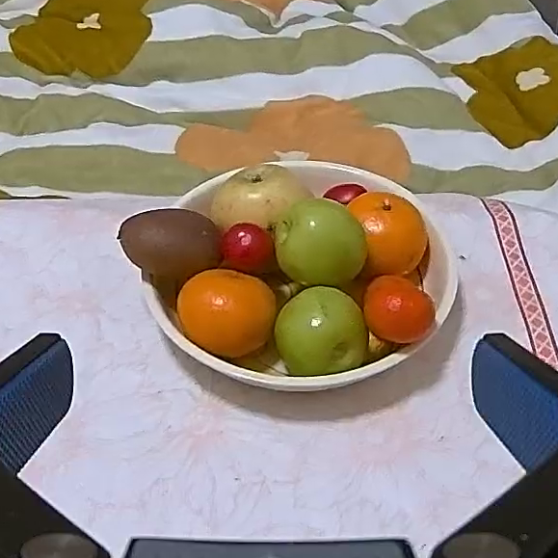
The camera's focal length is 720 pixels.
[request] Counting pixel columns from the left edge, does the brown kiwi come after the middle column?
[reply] No
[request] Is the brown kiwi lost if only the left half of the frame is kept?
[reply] No
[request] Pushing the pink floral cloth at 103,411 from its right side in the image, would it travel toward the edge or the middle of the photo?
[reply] The edge
